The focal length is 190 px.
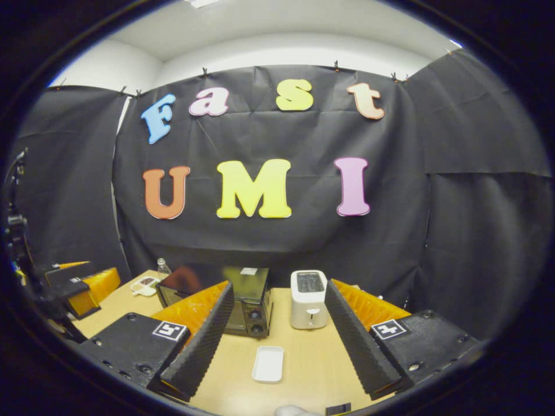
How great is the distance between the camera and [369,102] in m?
0.741

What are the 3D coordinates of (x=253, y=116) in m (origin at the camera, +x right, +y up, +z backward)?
(-0.113, 0.507, -0.796)

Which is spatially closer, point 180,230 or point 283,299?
point 283,299

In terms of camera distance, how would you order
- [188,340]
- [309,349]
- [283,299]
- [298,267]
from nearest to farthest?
[188,340] → [309,349] → [283,299] → [298,267]

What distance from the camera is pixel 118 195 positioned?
0.843 m

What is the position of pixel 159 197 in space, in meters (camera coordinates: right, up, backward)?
(-0.620, 0.067, -0.829)

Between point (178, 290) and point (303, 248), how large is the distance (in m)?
0.558

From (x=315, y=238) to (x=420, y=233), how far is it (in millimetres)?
564

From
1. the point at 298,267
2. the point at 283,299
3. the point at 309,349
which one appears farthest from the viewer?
the point at 298,267

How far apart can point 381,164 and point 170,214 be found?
1.070m

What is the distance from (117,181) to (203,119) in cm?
71.9

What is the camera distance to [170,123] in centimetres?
80.3

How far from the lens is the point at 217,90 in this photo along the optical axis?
782mm

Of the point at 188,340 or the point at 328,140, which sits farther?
the point at 328,140

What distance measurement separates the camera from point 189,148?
80.5cm

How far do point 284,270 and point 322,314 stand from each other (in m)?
0.376

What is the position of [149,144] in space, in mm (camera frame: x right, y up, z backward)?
(-725, 420, -807)

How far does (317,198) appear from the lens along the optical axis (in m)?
0.798

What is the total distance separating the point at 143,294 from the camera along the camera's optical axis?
562mm

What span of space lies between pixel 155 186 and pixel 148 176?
0.090 m

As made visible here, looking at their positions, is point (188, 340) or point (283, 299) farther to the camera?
point (283, 299)

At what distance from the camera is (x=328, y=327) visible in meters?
0.467

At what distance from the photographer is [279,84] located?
771 mm
